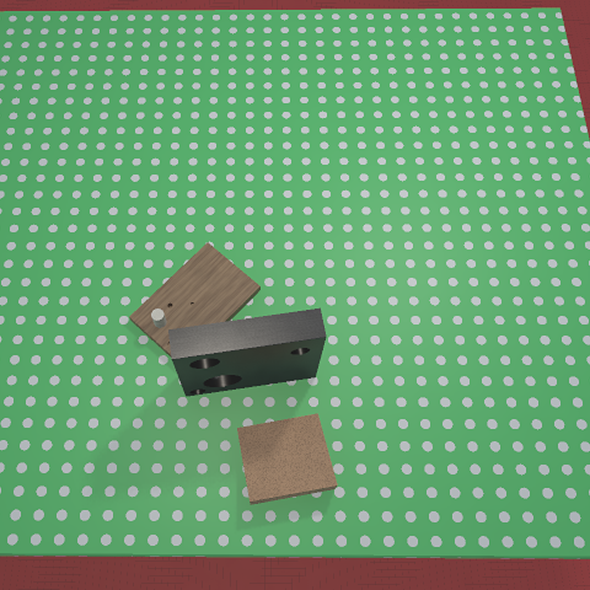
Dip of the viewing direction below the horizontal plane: 67°
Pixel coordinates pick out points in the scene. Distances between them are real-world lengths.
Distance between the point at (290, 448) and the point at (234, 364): 146mm
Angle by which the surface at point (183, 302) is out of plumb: 90°
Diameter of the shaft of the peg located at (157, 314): 17mm
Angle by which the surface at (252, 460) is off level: 20°
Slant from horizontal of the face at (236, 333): 0°
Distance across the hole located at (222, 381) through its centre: 50mm
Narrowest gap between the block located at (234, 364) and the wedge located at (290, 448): 49mm
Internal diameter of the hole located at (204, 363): 36mm
